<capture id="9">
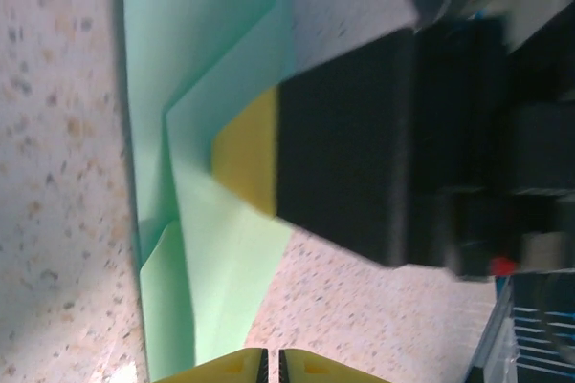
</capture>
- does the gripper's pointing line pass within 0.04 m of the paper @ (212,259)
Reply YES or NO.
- YES
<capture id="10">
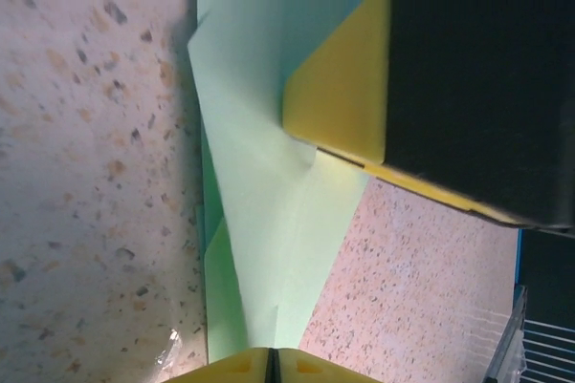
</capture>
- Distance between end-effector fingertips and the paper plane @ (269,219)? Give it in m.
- 0.044 m
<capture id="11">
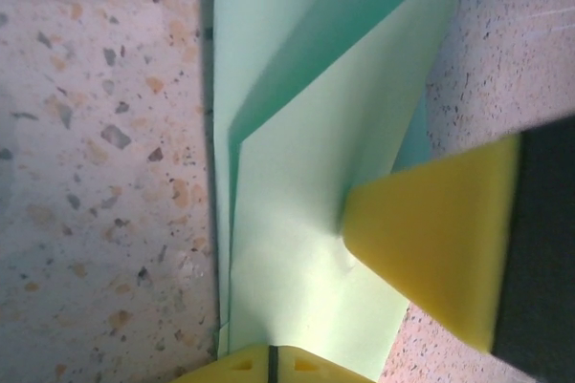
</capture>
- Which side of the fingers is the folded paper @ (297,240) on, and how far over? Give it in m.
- 0.006 m right
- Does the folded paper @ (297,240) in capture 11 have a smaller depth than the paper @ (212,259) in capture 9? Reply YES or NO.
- YES
